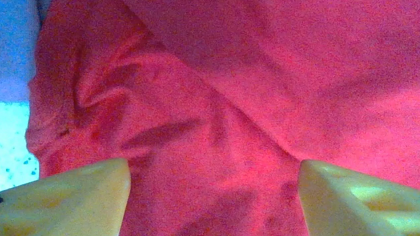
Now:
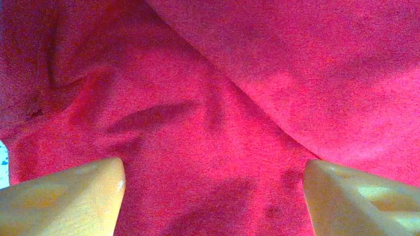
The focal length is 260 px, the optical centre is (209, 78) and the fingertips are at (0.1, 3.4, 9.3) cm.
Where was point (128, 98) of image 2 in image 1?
[140, 117]
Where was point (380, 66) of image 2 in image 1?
[372, 87]
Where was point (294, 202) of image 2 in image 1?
[293, 212]
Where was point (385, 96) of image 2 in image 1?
[379, 114]
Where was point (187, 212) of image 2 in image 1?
[193, 220]
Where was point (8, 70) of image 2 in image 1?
[40, 95]
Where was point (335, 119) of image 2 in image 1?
[331, 136]
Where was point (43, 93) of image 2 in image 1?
[69, 115]
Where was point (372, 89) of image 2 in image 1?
[366, 108]
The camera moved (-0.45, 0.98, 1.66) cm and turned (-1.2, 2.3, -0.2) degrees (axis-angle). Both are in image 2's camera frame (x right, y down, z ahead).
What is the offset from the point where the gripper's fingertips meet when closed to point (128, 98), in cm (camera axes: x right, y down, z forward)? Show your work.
Match in image 1: (140, 117)
Lens distortion: small
With the camera's turn undone = (140, 117) rotated by (1.2, -2.3, 0.2) degrees = (129, 112)
Parallax in y = 112 - 98 = 14 px
Pixels from centre = 112 - 78 = 34 px
Depth = (focal length · move down - pixels from centre · move ahead) / parallax = (260 · 0.98 - 34 · 1.66) / 14 = (254.8 - 56.44) / 14 = 198.36 / 14 = 14.2 cm
Right of the camera = (x - centre x) · depth / focal length = (128 - 209) · 14.2 / 260 = -4.4 cm
Down from the camera = (y - centre y) · depth / focal length = (98 - 78) · 14.2 / 260 = 1.1 cm
Offset = (right, down, depth) - fingertips = (-4.4, 1.1, 14.2) - (0.1, 3.4, 9.3) = (-4.5, -2.3, 4.9) cm
Between the fingers? no
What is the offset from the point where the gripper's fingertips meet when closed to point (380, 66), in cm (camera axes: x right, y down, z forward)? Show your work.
Match in image 1: (372, 87)
Lens distortion: small
With the camera's turn undone = (372, 87) rotated by (1.2, -2.3, 0.2) degrees = (358, 82)
Parallax in x = 358 - 380 = -22 px
Pixels from centre = 358 - 209 = 149 px
Depth = (focal length · move right - pixels from centre · move ahead) / parallax = (260 · (-0.45) - 149 · 1.66) / (-22) = (-117 - 247.34) / (-22) = -364.34 / (-22) = 16.6 cm
Right of the camera ≈ 11.1 cm
Down from the camera ≈ -0.8 cm
Offset = (right, down, depth) - fingertips = (11.1, -0.8, 16.6) - (0.1, 3.4, 9.3) = (11.0, -4.2, 7.3) cm
Between the fingers? no
